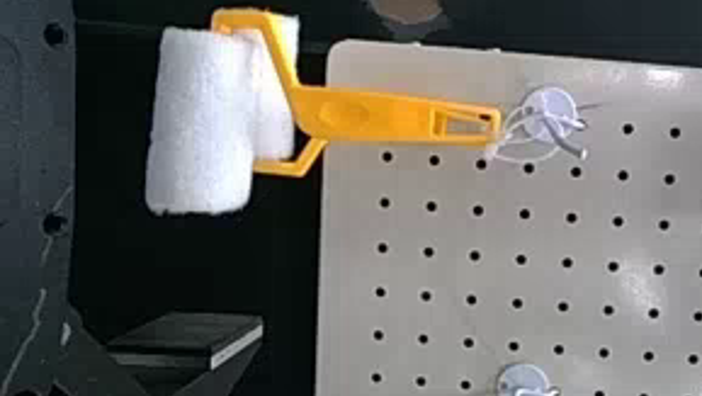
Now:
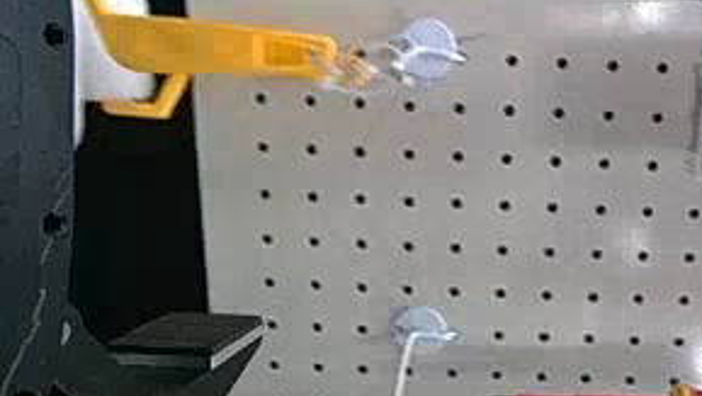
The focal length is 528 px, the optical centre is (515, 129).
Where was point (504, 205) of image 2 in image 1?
[612, 266]
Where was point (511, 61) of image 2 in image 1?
[627, 130]
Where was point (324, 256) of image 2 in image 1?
[434, 310]
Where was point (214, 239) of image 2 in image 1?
[329, 290]
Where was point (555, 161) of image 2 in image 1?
[663, 225]
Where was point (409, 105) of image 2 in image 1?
[528, 167]
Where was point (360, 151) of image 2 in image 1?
[478, 210]
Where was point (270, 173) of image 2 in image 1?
[390, 228]
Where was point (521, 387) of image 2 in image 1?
out of view
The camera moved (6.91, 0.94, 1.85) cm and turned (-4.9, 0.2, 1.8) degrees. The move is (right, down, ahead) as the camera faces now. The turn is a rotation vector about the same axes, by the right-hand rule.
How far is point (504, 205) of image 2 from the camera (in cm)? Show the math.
Same point in image 1: (612, 266)
Lens distortion: small
Without the rotation = (612, 266) rotated by (4.9, -0.2, -1.8) degrees = (612, 216)
Shift in x = 612 - 504 = 108 px
Pixels from centre = 612 - 515 = 97 px
Depth = (focal length · move right - pixels from centre · move ahead) / shift = (528 · 6.91 - 97 · 1.85) / 108 = (3648.48 - 179.45) / 108 = 3469.03 / 108 = 32.1 cm
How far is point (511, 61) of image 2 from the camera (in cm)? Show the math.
Same point in image 1: (627, 130)
Lens distortion: small
Without the rotation = (627, 130) rotated by (4.9, -0.2, -1.8) degrees = (625, 81)
Shift in x = 625 - 511 = 114 px
Pixels from centre = 625 - 515 = 110 px
Depth = (focal length · move right - pixels from centre · move ahead) / shift = (528 · 6.91 - 110 · 1.85) / 114 = (3648.48 - 203.5) / 114 = 3444.98 / 114 = 30.2 cm
